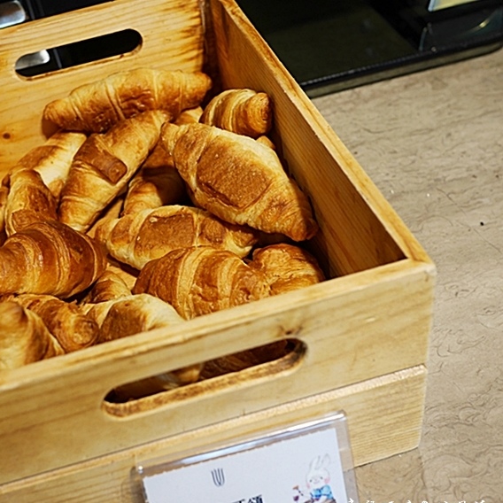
Operator: Range to the golden brown croissant at pixel (127, 98)?
Robot: 849 mm
Operator: length the golden brown croissant at pixel (127, 98) please
Robot: 125 mm
